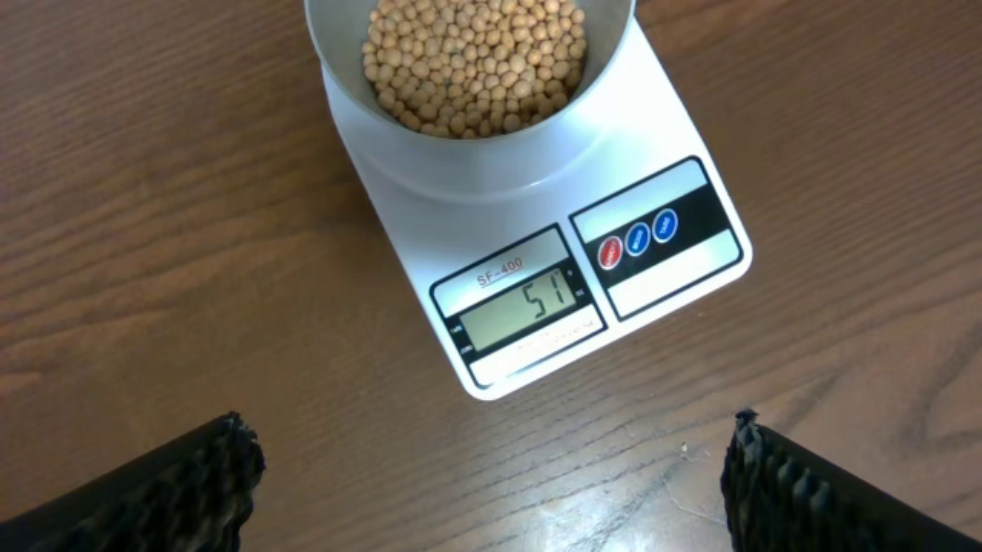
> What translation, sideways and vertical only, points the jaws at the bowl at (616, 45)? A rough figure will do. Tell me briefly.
4cm right and 7cm up, then it's aligned.
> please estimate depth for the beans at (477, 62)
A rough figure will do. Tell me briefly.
Roughly 21cm from the viewpoint.
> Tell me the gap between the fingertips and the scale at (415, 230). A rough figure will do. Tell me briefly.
Roughly 15cm.
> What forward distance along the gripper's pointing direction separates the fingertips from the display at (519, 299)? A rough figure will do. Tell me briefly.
About 13cm.
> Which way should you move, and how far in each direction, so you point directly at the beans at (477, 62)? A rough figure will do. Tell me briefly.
About 1cm left and 6cm up.
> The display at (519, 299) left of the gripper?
no
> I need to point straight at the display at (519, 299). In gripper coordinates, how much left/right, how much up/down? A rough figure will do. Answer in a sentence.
You'd move 1cm right and 4cm down.
